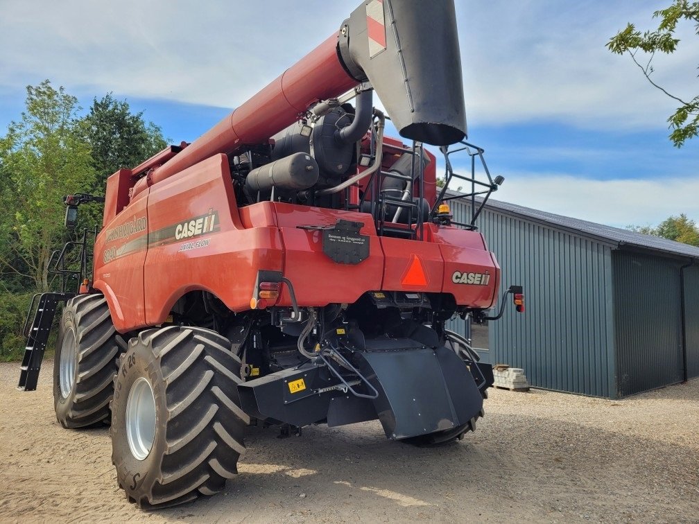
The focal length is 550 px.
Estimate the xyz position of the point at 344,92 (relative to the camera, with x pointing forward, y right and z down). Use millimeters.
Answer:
(3963, -33, -1232)

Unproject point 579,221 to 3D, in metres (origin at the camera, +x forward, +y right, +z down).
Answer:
(17.28, 7.29, -1.29)

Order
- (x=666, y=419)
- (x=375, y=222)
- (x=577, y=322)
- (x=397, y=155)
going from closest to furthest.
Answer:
(x=375, y=222) → (x=397, y=155) → (x=666, y=419) → (x=577, y=322)

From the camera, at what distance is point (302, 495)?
418 cm

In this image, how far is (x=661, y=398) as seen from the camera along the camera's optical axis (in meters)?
10.7

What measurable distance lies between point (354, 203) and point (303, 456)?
2489mm

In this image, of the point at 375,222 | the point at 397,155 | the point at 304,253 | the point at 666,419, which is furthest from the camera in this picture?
the point at 666,419

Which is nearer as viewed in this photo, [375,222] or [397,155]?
[375,222]

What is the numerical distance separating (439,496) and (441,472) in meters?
0.65

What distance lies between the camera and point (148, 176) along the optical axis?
6.18 m

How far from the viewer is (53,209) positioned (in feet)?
52.6

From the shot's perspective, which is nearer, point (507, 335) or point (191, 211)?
point (191, 211)

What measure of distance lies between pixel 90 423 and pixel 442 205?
14.9 ft

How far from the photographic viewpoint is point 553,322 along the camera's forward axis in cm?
1132

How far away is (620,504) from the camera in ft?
13.9

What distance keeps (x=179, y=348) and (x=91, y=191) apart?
16523mm

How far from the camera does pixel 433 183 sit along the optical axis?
6.23 metres

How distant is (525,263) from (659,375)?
3965mm

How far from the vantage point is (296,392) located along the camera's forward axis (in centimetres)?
397

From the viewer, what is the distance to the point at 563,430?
22.5 ft

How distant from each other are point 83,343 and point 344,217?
11.2 ft

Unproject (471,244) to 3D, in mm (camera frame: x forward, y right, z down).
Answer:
(5352, 1201, -174)

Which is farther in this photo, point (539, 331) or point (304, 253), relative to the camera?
point (539, 331)
